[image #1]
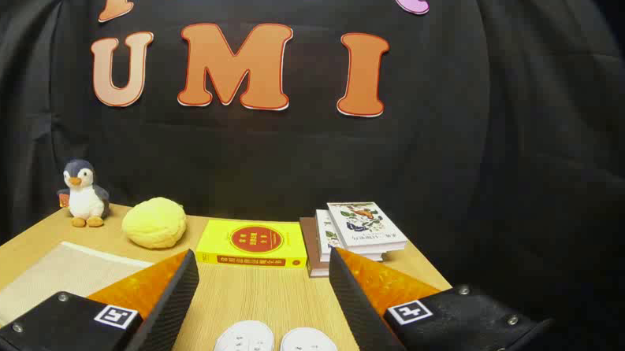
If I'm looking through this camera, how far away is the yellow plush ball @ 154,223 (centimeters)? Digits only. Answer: 53.0
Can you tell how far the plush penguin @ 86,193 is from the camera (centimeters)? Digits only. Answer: 54.5
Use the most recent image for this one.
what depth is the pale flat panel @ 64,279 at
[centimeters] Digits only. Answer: 31.6
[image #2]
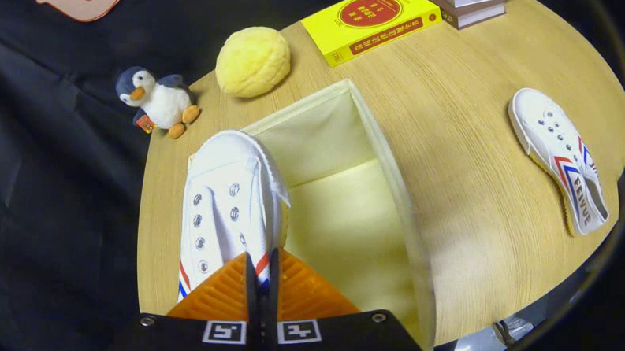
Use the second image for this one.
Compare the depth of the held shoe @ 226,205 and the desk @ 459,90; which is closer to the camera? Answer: held shoe
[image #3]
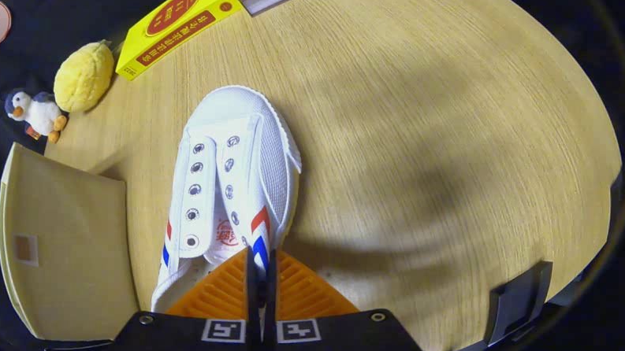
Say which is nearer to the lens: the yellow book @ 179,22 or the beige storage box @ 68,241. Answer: beige storage box
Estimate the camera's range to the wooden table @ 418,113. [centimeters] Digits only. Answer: 19.4
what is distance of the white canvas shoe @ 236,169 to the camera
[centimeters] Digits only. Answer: 15.9
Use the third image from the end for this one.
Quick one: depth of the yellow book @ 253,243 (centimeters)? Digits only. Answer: 62.5
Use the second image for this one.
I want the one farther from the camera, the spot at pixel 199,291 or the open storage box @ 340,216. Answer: open storage box @ 340,216
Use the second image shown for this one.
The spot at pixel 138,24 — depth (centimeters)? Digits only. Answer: 52.5
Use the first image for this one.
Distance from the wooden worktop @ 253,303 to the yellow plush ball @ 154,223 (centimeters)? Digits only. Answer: 31.9
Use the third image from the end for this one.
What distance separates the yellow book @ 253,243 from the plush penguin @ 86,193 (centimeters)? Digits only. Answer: 52.6
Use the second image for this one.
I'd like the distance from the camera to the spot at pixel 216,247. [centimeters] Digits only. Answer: 14.0
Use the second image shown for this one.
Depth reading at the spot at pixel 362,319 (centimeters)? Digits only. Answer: 7.6
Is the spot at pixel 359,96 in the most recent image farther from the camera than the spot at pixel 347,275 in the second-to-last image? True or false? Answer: false
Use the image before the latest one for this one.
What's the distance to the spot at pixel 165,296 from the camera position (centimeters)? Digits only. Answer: 39.3
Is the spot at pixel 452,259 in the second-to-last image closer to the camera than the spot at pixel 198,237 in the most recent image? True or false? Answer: false
